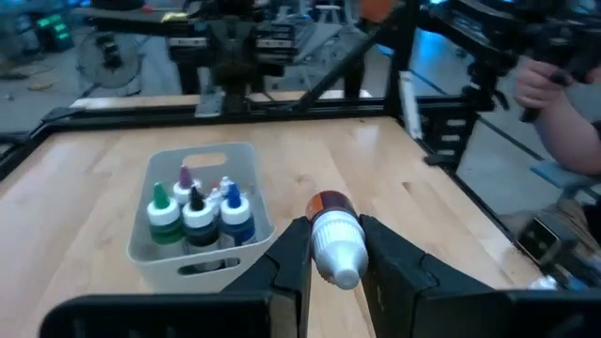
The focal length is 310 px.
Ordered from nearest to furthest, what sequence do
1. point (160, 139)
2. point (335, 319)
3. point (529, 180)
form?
point (335, 319)
point (160, 139)
point (529, 180)

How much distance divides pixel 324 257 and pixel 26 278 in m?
0.42

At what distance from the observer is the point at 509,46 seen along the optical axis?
0.68 metres

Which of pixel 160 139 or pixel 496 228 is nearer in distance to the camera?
pixel 496 228

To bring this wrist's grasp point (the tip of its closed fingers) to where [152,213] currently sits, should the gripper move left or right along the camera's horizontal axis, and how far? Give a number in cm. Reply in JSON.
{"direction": "left", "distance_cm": 15.3}

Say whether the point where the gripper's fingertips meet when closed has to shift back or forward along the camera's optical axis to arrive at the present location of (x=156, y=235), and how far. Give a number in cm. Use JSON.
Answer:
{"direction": "forward", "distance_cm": 18.5}

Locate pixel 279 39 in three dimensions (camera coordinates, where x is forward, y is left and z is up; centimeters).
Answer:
(45.0, 3.5, 19.7)

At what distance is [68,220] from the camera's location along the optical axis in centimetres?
41.5

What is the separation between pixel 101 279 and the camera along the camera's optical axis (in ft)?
1.12

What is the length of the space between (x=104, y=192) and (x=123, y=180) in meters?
0.03

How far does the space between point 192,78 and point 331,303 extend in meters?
0.90

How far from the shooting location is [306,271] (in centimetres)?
7.2

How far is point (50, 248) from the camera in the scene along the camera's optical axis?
1.229 ft

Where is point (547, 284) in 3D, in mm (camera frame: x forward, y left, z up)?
(303, -247, -112)

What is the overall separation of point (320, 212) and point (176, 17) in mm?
431

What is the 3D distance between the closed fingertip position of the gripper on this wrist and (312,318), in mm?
242

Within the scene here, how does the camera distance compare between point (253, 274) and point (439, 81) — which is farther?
point (439, 81)

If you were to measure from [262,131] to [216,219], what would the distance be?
0.37 m

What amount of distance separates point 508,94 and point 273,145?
0.63 m

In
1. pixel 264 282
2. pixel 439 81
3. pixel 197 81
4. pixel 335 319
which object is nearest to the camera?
pixel 264 282

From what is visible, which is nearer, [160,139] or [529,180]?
[160,139]

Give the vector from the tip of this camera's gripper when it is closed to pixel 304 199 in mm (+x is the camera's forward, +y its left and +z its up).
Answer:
(358, 7, -22)

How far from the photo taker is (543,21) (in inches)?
23.89

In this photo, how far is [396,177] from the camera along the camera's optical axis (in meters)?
0.52

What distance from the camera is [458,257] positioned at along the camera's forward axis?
1.250 ft

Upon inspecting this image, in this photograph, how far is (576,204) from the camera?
76.7 cm

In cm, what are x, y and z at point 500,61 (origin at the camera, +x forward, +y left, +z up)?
(70.3, -46.0, 25.9)
